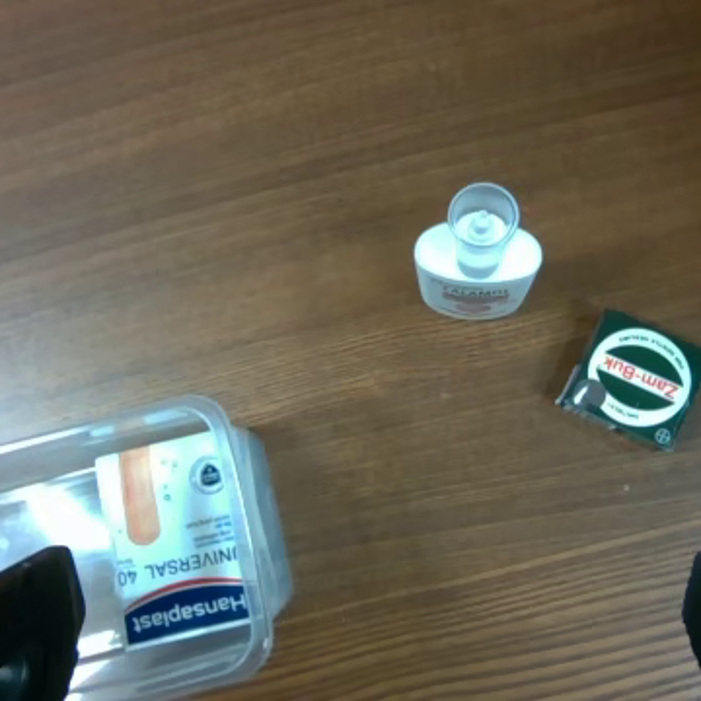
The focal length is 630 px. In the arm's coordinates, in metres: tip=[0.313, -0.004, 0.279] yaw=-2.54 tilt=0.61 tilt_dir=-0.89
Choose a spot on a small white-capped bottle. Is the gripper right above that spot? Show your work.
Small white-capped bottle: pixel (476, 254)
Spot straight below the gripper: (428, 494)
Offset right in the picture ≈ 0.024 m
Offset up in the picture ≈ 0.111 m
Picture right, in the arm's axes = (cos(yaw), sin(yaw)) = (cos(-2.54), sin(-2.54)) = (-0.824, -0.566)
Picture up, in the arm's axes = (-sin(yaw), cos(yaw)) = (0.566, -0.824)
Move = offset right * picture right + offset up * picture up = 0.024 * (-0.824, -0.566) + 0.111 * (0.566, -0.824) = (0.043, -0.105) m
New position = tip + move = (0.313, -0.004) + (0.043, -0.105) = (0.356, -0.109) m
Length of the move = sqrt(0.043^2 + (-0.105)^2) = 0.113 m
Lined up (within 0.02 m)? 0.113 >= 0.02, so no
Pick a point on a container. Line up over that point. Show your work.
Container: pixel (22, 497)
Spot straight below the gripper: (428, 494)
Offset right in the picture ≈ -0.261 m
Offset up in the picture ≈ -0.005 m
Picture right, in the arm's axes = (cos(yaw), sin(yaw)) = (cos(-2.54), sin(-2.54)) = (-0.824, -0.566)
Picture up, in the arm's axes = (-sin(yaw), cos(yaw)) = (0.566, -0.824)
Move = offset right * picture right + offset up * picture up = -0.261 * (-0.824, -0.566) + (-0.005) * (0.566, -0.824) = (0.212, 0.152) m
New position = tip + move = (0.313, -0.004) + (0.212, 0.152) = (0.525, 0.148) m
Length of the move = sqrt(0.212^2 + 0.152^2) = 0.261 m
Lined up already (within 0.02 m)? 0.261 >= 0.02, so no
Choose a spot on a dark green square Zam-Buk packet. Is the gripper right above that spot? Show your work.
Dark green square Zam-Buk packet: pixel (635, 378)
Spot straight below the gripper: (428, 494)
Offset right in the picture ≈ 0.118 m
Offset up in the picture ≈ 0.066 m
Picture right, in the arm's axes = (cos(yaw), sin(yaw)) = (cos(-2.54), sin(-2.54)) = (-0.824, -0.566)
Picture up, in the arm's axes = (-sin(yaw), cos(yaw)) = (0.566, -0.824)
Move = offset right * picture right + offset up * picture up = 0.118 * (-0.824, -0.566) + 0.066 * (0.566, -0.824) = (-0.060, -0.121) m
New position = tip + move = (0.313, -0.004) + (-0.060, -0.121) = (0.253, -0.125) m
Length of the move = sqrt((-0.060)^2 + (-0.121)^2) = 0.135 m
Lined up (within 0.02 m)? 0.135 >= 0.02, so no
